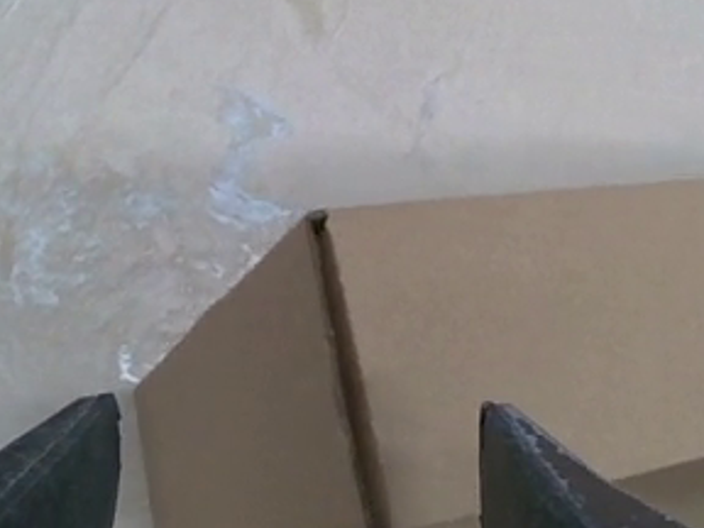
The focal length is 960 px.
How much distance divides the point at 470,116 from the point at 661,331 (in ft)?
0.796

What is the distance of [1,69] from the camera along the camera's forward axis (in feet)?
1.140

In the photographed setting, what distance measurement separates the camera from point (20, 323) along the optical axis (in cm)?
32.4

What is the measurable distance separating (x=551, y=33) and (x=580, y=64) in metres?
0.021

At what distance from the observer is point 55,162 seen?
0.345m

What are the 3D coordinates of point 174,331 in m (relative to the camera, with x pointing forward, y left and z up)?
(0.343, 0.064, -0.024)

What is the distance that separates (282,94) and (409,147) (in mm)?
59

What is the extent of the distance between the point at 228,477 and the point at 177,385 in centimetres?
4.8

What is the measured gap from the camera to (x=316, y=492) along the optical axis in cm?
18.7

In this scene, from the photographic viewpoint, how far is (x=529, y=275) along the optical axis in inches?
7.46

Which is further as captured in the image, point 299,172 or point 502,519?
point 299,172

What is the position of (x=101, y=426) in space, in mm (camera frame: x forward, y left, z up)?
(134, 35, -23)

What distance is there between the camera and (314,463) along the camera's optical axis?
0.187 metres

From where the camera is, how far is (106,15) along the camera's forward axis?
0.370 m

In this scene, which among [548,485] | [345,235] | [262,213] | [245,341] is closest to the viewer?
[548,485]

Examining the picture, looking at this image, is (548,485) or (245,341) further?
(245,341)

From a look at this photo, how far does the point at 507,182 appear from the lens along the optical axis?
16.62 inches

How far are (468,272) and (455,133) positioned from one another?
0.798ft

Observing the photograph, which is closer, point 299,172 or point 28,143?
point 28,143

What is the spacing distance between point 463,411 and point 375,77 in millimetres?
261

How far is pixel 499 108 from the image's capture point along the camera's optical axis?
433 millimetres

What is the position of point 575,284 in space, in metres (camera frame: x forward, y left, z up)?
(0.193, -0.045, -0.004)

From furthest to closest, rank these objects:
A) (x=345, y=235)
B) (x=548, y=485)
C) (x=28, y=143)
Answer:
(x=28, y=143)
(x=345, y=235)
(x=548, y=485)
